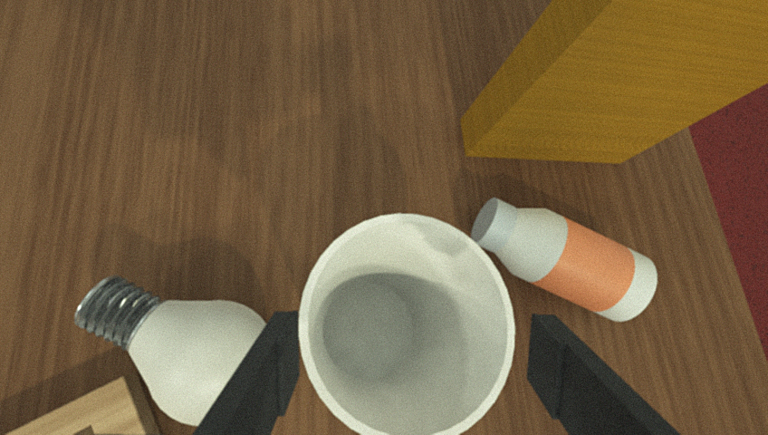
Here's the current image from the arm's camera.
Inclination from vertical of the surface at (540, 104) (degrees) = 0
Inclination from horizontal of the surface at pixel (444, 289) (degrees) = 82
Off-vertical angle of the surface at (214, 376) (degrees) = 76
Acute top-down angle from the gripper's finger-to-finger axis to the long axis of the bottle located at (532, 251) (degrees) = 21
